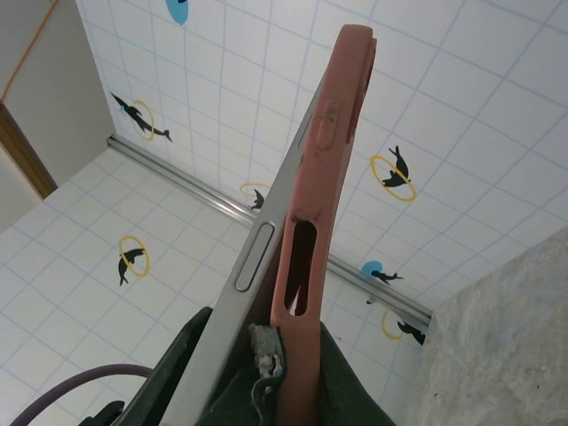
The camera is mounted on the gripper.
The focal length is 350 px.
the case @ (319,231) range from camera (centimetres): 8
depth at the phone @ (232,328) (centimetres): 8
line length the surface at (380,34) to the surface at (110,398) (centimetres): 77
the surface at (380,34) depth value (centimetres): 44
proximity winner the surface at (331,105) vs the surface at (217,165): surface at (331,105)
